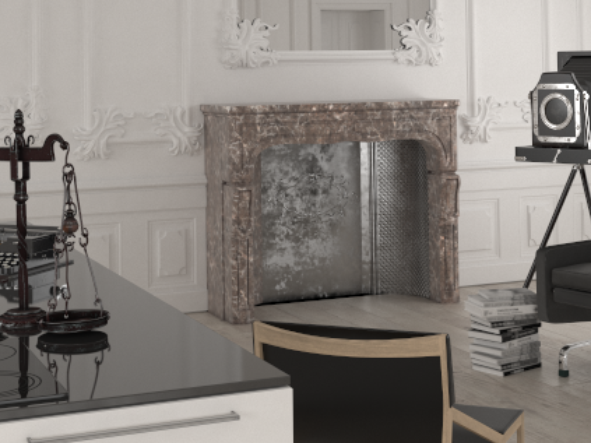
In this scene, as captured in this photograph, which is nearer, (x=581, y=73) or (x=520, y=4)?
(x=581, y=73)

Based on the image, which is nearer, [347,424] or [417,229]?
[347,424]

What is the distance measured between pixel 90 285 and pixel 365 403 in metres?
0.79

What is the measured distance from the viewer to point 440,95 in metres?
8.05

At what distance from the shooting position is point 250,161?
7.09 meters

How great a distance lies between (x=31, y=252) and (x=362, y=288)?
4677 millimetres

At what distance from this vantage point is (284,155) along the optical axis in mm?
7786

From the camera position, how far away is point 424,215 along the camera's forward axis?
25.7 feet

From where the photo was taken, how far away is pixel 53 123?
7.10m

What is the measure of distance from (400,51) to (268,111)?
4.04 ft

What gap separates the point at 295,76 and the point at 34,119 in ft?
5.39

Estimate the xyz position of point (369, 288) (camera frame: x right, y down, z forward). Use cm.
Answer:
(48, 42, 808)

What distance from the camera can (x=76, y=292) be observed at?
10.6ft

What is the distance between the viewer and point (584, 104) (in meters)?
6.33

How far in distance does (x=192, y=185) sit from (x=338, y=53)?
125 centimetres

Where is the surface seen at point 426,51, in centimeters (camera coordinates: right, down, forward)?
(85, -110, 793)

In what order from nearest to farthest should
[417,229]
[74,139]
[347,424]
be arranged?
[347,424] < [74,139] < [417,229]

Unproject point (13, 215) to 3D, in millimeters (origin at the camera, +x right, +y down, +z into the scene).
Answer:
(-1592, -37, 7049)

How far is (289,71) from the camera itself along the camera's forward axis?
7624 millimetres

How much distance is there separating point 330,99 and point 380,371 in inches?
179

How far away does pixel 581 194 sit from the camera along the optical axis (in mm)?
8548

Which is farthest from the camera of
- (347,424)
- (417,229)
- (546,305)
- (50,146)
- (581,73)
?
(417,229)

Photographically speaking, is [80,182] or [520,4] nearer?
[80,182]
